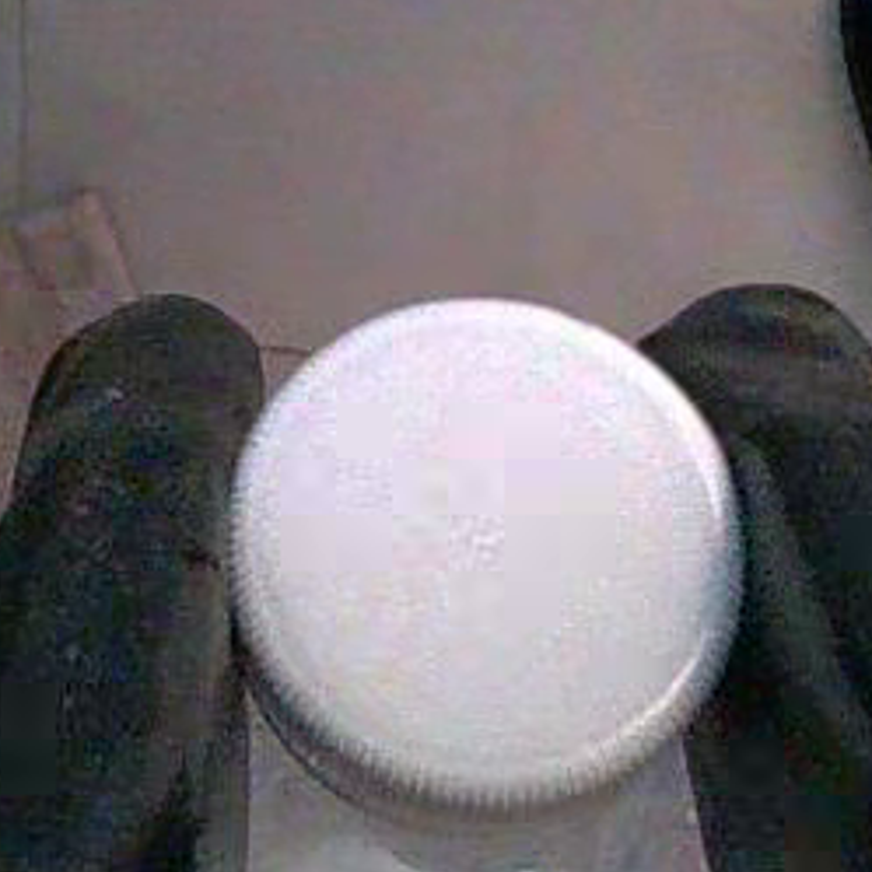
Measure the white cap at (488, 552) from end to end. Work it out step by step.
Real span ≈ 2.7 cm
Edge pixels: (488, 302), (488, 810)
Span in the image = 810 − 302 = 508 px
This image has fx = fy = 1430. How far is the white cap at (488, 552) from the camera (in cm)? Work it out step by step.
Depth = focal length × real span / span in the image = 1430 × 2.7 / 508 = 7.6 cm
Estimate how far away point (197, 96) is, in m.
0.700
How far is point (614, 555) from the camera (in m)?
0.074
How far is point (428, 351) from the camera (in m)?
0.079
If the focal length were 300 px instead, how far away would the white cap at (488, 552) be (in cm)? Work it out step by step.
Depth = focal length × real span / span in the image = 300 × 2.7 / 508 = 1.6 cm
